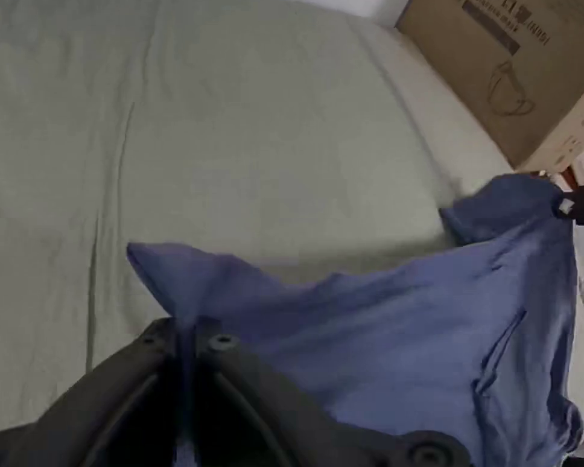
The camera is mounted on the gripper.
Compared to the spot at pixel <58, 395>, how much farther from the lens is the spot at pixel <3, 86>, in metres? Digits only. 0.087
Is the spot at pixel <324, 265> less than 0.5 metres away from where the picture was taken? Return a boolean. True
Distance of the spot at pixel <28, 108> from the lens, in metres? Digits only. 0.292
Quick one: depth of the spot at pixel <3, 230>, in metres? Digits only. 0.227
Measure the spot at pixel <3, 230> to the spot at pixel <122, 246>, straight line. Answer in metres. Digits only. 0.113
